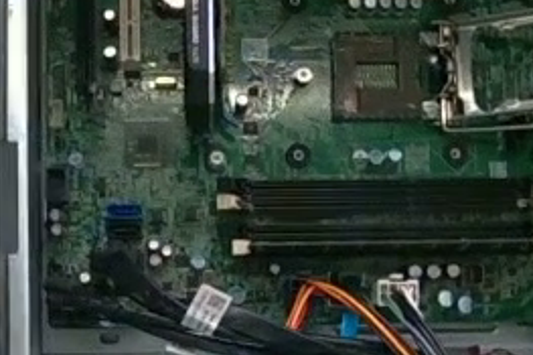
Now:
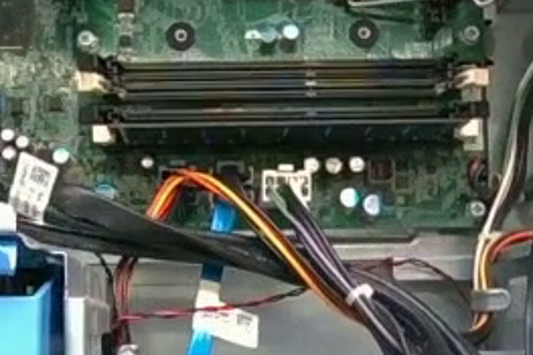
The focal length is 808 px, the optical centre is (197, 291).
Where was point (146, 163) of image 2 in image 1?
[274, 269]
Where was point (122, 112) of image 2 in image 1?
[250, 224]
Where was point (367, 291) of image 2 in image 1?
out of view
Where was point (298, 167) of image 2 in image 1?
[406, 274]
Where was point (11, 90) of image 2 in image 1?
[151, 202]
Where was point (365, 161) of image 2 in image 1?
[460, 267]
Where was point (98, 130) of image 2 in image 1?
[237, 244]
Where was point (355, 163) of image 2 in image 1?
[452, 269]
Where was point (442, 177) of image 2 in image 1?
[522, 278]
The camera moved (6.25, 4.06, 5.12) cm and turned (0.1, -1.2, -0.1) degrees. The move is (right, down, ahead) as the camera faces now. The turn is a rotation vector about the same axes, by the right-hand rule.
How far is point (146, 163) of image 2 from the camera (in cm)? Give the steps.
In image 1: (274, 269)
Lens distortion: small
Without the rotation = (274, 269) rotated by (-0.1, 1.2, 0.1) degrees = (291, 271)
Disparity in x = 291 - 146 = 145 px
Pixels from centre = 291 - 197 = 94 px
Depth = (focal length · move right - pixels from centre · move ahead) / disparity = (808 · 6.25 - 94 · 5.12) / 145 = (5050 - 481.28) / 145 = 4568.72 / 145 = 31.5 cm
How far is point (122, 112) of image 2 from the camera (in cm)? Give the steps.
In image 1: (250, 224)
Lens distortion: small
Without the rotation = (250, 224) rotated by (-0.1, 1.2, 0.1) degrees = (267, 225)
Disparity in x = 267 - 122 = 145 px
Pixels from centre = 267 - 197 = 70 px
Depth = (focal length · move right - pixels from centre · move ahead) / disparity = (808 · 6.25 - 70 · 5.12) / 145 = (5050 - 358.4) / 145 = 4691.6 / 145 = 32.4 cm
